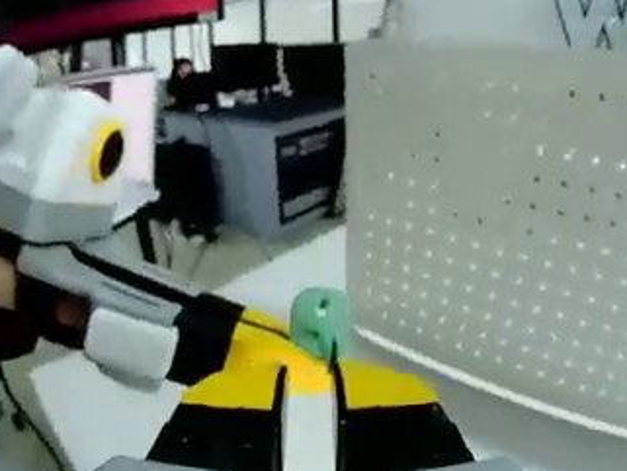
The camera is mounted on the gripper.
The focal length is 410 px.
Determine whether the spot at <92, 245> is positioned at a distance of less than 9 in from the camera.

yes

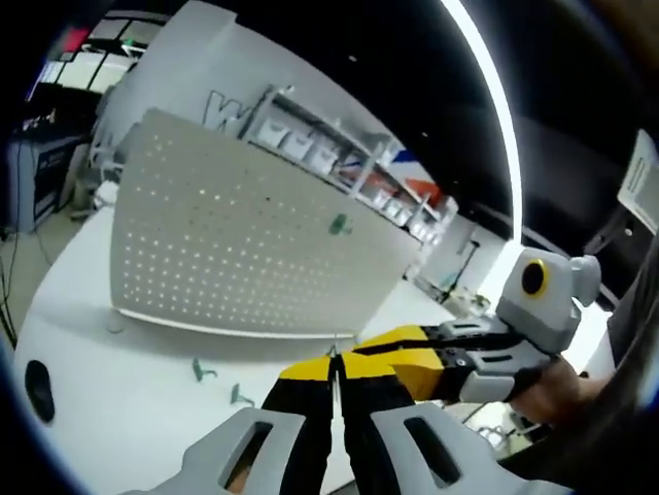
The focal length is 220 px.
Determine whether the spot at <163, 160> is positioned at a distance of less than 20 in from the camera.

yes

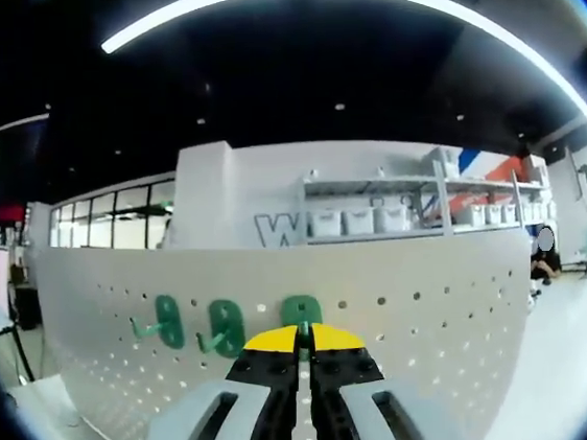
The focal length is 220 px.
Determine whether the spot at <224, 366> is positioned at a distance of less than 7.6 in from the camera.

yes

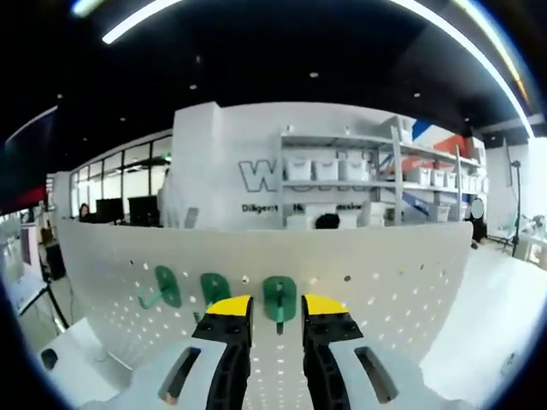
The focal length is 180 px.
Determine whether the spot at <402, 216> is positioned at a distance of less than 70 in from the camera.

no

